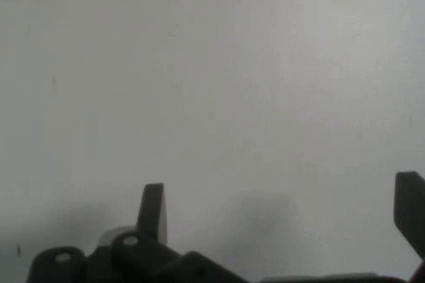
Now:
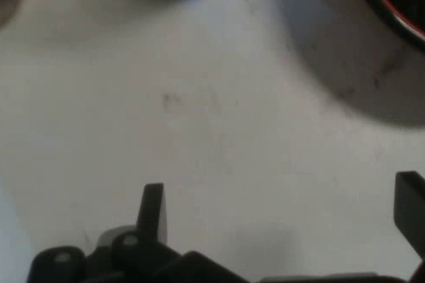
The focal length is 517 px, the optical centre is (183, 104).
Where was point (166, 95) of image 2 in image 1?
out of view
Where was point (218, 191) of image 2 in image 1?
out of view
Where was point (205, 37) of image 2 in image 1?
out of view
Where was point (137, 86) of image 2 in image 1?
out of view
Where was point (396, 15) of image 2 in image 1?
out of view
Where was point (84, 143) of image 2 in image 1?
out of view
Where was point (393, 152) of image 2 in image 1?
out of view
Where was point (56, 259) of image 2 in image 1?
on the gripper
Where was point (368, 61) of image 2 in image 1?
out of view
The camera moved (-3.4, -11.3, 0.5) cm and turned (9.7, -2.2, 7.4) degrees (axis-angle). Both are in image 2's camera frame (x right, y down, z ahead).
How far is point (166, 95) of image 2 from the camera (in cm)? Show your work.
Same point in image 1: out of view, so can't triangulate
Depth: about 27.8 cm
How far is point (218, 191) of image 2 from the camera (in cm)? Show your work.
Same point in image 1: out of view, so can't triangulate
Depth: about 26.8 cm
